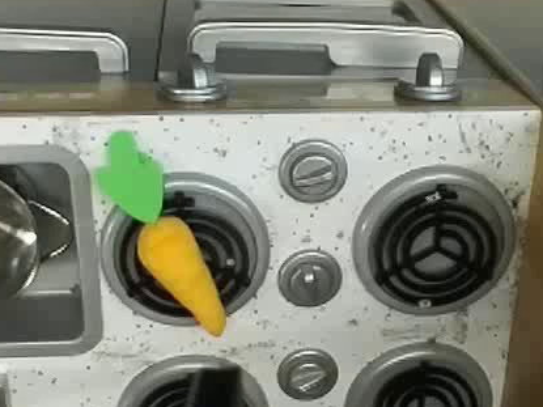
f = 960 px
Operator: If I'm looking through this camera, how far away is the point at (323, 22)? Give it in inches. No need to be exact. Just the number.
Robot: 33
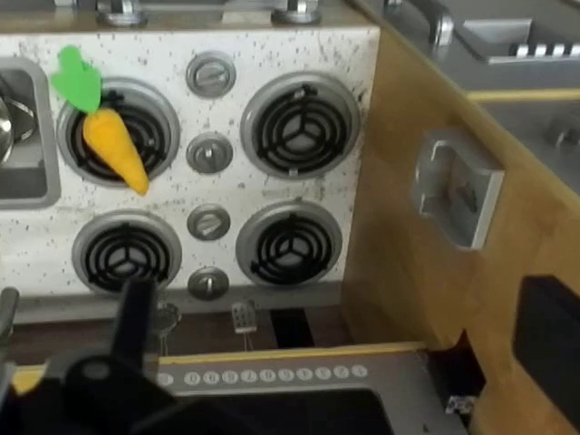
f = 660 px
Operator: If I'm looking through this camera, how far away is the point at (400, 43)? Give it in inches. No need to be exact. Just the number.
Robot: 26
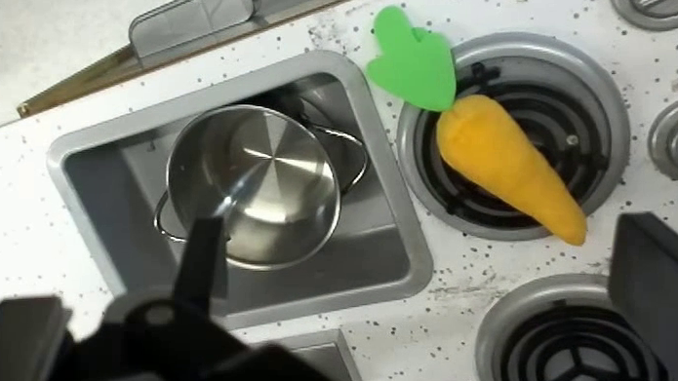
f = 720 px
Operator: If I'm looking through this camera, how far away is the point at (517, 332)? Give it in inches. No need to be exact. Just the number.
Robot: 19
